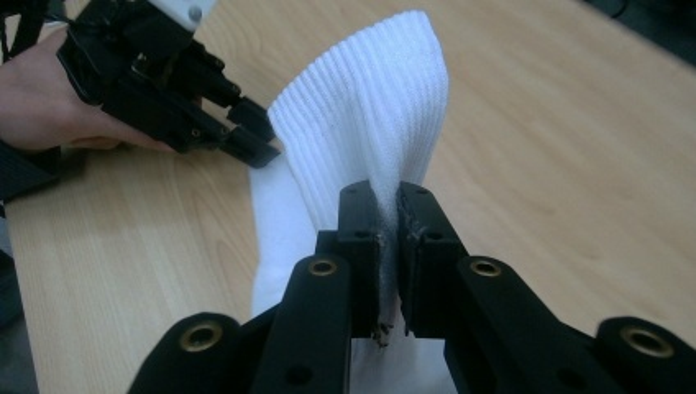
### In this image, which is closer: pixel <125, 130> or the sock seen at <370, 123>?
the sock seen at <370, 123>

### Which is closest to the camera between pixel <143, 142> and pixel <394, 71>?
pixel <394, 71>

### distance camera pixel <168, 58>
217 mm

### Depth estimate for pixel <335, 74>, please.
109 mm

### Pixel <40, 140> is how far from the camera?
234 mm

